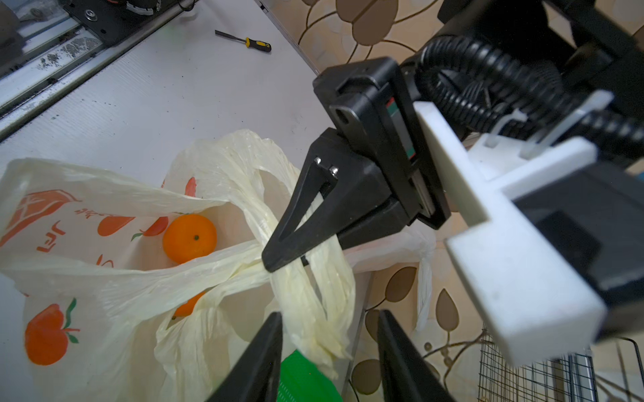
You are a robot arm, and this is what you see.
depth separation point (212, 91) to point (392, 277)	20.1 centimeters.
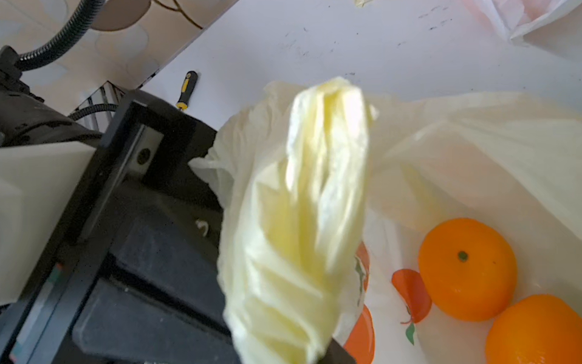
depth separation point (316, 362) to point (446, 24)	38.3 centimeters.
